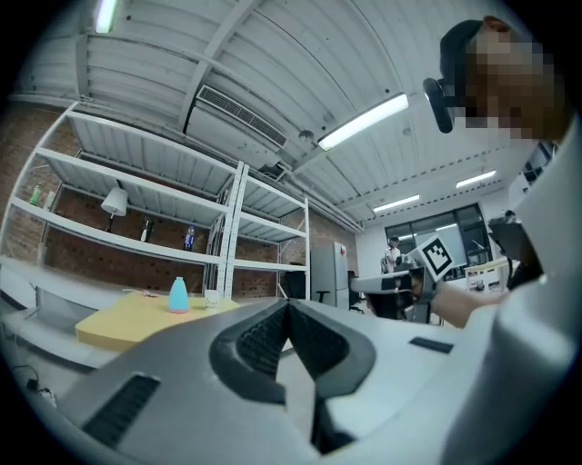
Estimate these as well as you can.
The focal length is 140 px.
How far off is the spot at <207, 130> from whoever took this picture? That's 1.36 meters.
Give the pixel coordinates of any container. <178, 296>
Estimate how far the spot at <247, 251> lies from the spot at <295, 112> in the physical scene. Straight line: 2.03 meters.
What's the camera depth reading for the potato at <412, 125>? I don't see the potato anywhere in the frame.
